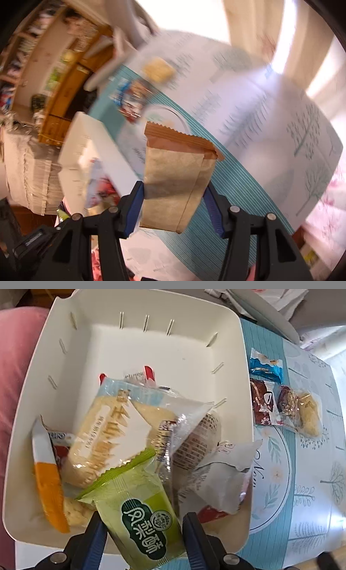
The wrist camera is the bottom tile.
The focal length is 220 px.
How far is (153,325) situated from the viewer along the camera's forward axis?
1.033ft

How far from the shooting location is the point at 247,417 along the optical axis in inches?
9.30

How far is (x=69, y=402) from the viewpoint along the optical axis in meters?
0.27

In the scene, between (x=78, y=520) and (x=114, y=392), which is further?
(x=114, y=392)

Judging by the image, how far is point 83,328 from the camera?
0.973 ft

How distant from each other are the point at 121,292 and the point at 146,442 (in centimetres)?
21.2

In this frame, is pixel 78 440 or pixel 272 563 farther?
pixel 272 563

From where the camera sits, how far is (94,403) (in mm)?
227

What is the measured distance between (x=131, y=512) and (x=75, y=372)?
248 mm

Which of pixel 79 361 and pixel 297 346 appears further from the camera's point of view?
pixel 297 346

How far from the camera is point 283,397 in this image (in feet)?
1.11

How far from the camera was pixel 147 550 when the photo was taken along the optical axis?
3.78 inches

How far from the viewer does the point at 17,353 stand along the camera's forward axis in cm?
38.3

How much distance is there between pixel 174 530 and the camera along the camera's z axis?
102 millimetres

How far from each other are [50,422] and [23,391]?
8.3cm

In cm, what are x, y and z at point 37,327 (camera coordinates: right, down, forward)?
(-31.6, -27.0, 41.4)

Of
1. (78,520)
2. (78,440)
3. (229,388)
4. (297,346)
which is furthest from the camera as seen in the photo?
(297,346)

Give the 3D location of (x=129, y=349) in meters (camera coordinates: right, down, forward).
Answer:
(-0.062, -0.125, 0.309)

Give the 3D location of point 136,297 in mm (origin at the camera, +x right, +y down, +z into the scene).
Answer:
(-42, -186, 258)

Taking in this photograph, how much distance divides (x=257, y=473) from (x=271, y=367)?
0.629 ft

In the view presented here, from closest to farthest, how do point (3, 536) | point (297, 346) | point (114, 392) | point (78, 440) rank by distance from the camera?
point (78, 440) → point (114, 392) → point (3, 536) → point (297, 346)

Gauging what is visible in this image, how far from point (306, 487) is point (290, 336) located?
339 millimetres

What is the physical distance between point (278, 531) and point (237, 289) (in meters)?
0.46
